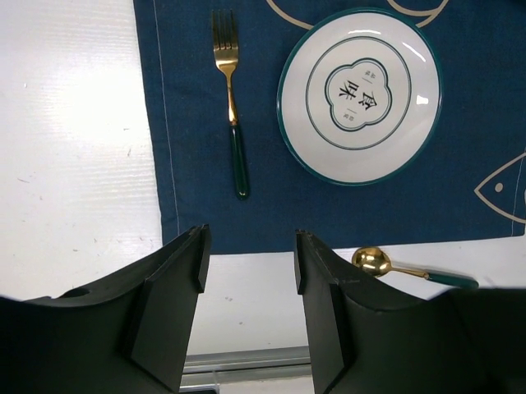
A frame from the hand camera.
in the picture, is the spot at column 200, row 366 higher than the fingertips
Nope
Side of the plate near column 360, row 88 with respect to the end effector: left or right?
right
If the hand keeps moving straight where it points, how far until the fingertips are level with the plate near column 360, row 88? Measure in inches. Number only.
9.1
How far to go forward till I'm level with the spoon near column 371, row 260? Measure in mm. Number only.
119
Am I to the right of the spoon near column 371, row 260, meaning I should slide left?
Nope
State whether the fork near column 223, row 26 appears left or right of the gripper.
left
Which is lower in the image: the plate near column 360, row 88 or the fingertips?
The fingertips
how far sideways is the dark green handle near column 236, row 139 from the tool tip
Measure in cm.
left 2.4
